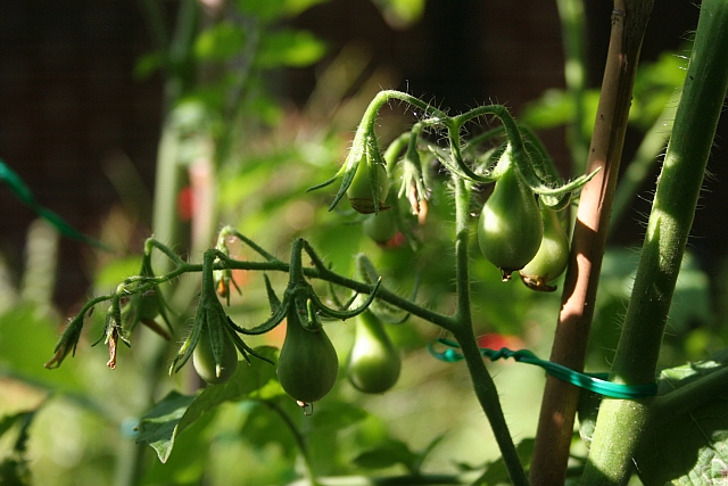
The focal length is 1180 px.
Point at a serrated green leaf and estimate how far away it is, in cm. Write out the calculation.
Position in the image: (203, 403)
Edges: (137, 441), (274, 359)
Span in the image = √((274 − 137)² + (441 − 359)²) = 160 px
Real span ≈ 4.3 cm
Distance = focal length × real span / span in the image = 1180 × 4.3 / 160 = 31.7 cm
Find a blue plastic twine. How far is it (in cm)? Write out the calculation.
Position in the image: (553, 369)
Edges: (428, 344), (655, 394)
Span in the image = √((655 − 428)² + (394 − 344)²) = 232 px
Real span ≈ 5.8 cm
Distance = focal length × real span / span in the image = 1180 × 5.8 / 232 = 29.5 cm
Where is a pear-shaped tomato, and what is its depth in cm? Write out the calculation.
Position in the image: (510, 224)
Edges: (507, 279), (513, 165)
Span in the image = √((513 − 507)² + (279 − 165)²) = 114 px
Real span ≈ 2.7 cm
Distance = focal length × real span / span in the image = 1180 × 2.7 / 114 = 27.9 cm
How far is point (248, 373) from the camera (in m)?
0.324
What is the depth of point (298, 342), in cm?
27.7
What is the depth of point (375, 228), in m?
0.328
